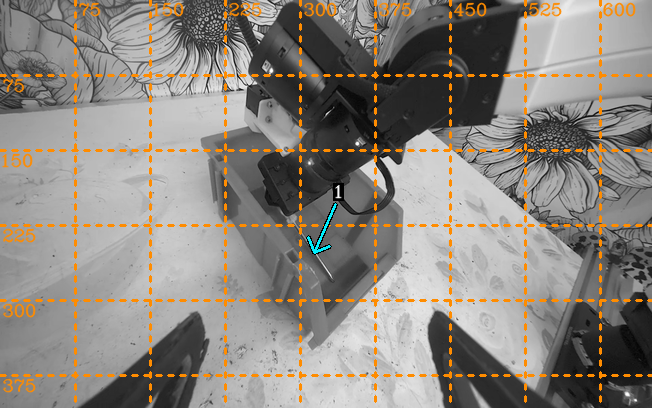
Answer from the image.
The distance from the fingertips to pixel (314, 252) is 24.8 centimetres.
